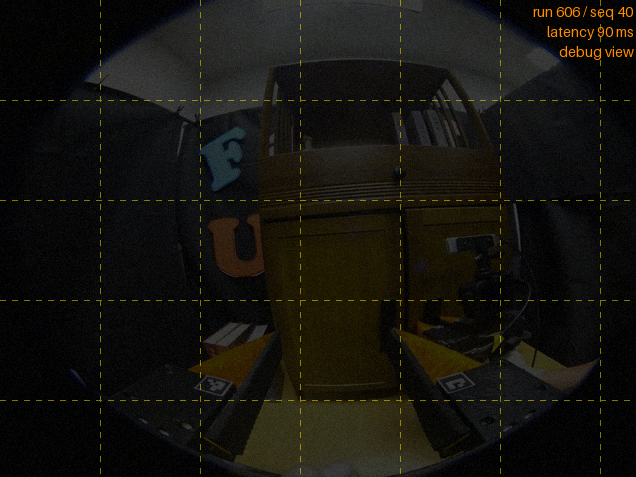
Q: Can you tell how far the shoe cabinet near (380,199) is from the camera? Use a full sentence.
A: The picture puts the shoe cabinet near (380,199) at a depth of 36.4 cm.
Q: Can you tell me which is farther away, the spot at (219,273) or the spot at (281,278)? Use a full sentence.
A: Of the spot at (219,273) and the spot at (281,278), the camera is farther from the spot at (219,273).
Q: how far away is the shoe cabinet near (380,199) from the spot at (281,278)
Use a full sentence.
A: Measured point to point, the spot at (281,278) and the shoe cabinet near (380,199) are 25.2 cm apart.
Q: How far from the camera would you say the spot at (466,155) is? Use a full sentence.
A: The spot at (466,155) has a depth from the camera of 33.9 cm.
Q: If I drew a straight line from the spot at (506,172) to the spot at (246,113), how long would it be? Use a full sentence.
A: Going straight from the spot at (506,172) to the spot at (246,113) covers 140.3 cm.
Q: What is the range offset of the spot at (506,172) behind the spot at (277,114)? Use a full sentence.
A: The depth of the spot at (506,172) minus the depth of the spot at (277,114) comes out to 26.1 cm.
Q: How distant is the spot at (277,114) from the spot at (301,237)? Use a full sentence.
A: Taking depth into account, the spot at (301,237) and the spot at (277,114) are 41.7 cm apart.
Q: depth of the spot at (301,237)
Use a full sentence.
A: The spot at (301,237) sits 38.8 cm from the camera.
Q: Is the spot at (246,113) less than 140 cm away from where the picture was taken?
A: yes
